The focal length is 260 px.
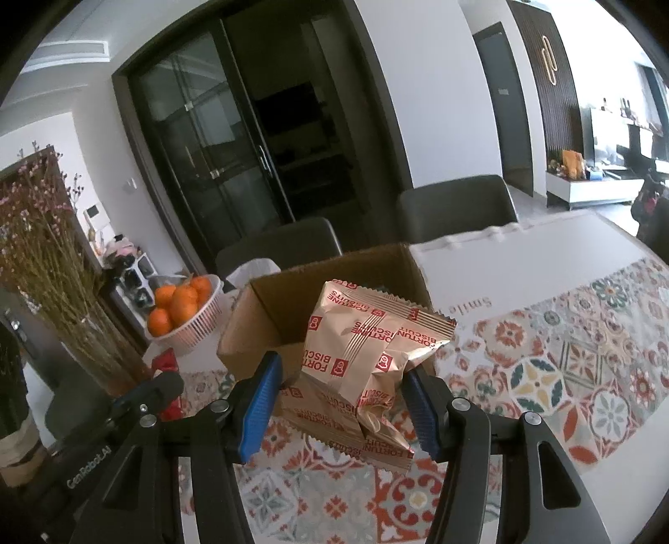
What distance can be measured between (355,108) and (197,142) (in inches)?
38.39

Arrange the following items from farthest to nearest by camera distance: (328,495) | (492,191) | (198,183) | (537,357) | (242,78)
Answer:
(198,183), (242,78), (492,191), (537,357), (328,495)

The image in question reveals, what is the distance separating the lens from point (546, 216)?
1.759ft

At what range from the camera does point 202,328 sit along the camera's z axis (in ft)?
1.732

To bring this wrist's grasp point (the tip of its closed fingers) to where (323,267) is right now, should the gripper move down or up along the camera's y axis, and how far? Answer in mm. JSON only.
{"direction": "up", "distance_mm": 64}

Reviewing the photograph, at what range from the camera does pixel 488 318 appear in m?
0.363

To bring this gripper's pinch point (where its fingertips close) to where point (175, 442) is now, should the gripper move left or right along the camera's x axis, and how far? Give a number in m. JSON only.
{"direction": "left", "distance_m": 0.055}

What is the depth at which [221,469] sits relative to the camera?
0.164 ft

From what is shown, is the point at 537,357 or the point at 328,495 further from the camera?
the point at 537,357

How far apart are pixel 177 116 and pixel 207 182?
1.703 feet

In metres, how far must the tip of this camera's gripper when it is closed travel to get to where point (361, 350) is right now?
0.034

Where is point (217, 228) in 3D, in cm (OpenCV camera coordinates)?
(-80.8, -39.7, 156.1)

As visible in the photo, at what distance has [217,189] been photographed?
4.621ft

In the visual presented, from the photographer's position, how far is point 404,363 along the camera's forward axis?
9.6cm

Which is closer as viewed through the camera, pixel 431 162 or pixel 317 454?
pixel 317 454

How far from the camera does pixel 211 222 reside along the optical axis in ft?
5.034

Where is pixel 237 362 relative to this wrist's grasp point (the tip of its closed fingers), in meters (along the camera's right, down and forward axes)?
(-0.111, 0.044, 0.128)

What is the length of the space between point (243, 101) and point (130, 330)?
1.808 metres

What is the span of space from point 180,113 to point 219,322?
1440mm

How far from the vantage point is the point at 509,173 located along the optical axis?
2520 millimetres

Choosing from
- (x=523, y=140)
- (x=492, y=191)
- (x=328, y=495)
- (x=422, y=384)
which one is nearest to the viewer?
(x=422, y=384)

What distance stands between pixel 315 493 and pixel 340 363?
0.251 m

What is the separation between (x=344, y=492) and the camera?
0.225 meters

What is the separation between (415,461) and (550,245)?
0.542m

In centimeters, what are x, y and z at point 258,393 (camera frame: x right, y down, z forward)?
(-2.9, 3.9, 8.5)

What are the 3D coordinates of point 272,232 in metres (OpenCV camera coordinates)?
(-0.175, -0.148, 0.661)

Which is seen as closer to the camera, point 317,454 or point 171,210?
point 317,454
